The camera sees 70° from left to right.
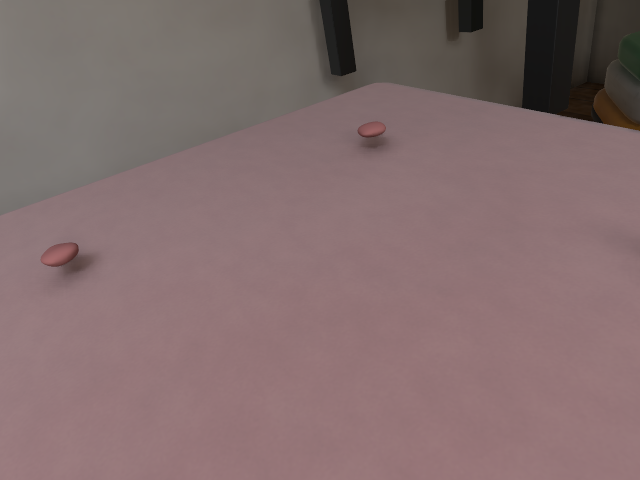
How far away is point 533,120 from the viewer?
39.5 cm

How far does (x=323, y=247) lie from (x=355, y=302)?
0.192ft

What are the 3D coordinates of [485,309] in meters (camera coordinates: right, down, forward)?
(0.078, 0.033, 0.217)

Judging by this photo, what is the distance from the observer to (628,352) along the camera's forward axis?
18.3 cm

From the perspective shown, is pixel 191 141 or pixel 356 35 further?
pixel 356 35

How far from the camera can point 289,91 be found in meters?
1.261

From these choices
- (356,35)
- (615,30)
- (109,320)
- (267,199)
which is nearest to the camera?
(109,320)

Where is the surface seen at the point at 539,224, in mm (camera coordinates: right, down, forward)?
(128, -9, 266)

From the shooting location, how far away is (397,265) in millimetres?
258

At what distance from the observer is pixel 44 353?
0.816 feet

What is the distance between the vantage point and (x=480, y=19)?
134.3 cm

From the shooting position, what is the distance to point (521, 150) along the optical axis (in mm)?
351

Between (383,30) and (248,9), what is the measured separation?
421 millimetres

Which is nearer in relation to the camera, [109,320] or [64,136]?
[109,320]

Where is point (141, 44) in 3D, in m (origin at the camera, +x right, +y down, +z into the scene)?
(-0.403, -0.442, 1.035)

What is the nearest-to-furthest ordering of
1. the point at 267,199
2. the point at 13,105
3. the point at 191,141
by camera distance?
the point at 267,199 < the point at 13,105 < the point at 191,141

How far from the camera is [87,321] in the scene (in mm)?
266

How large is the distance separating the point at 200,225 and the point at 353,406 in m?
0.203

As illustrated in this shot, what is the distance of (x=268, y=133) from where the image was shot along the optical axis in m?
0.493

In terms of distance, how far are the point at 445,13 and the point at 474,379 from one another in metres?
1.489

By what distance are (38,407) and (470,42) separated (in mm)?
1624

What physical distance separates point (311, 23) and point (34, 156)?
2.466 feet

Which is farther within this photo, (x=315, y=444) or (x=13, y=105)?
(x=13, y=105)
